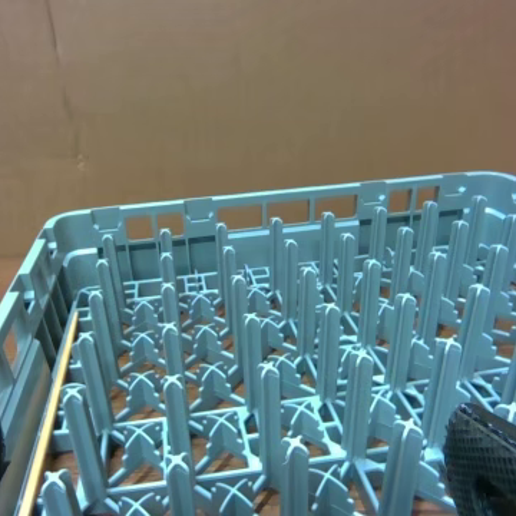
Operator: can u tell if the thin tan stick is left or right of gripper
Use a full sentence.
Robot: To line up with the thin tan stick, the gripper must shift left.
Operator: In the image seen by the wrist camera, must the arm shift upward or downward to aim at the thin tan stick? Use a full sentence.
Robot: In the camera picture, the jaws need to travel toward the thin tan stick by going down.
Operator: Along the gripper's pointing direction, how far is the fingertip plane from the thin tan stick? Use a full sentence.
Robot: The approach depth from the fingertips to the thin tan stick is about 15.7 centimetres.
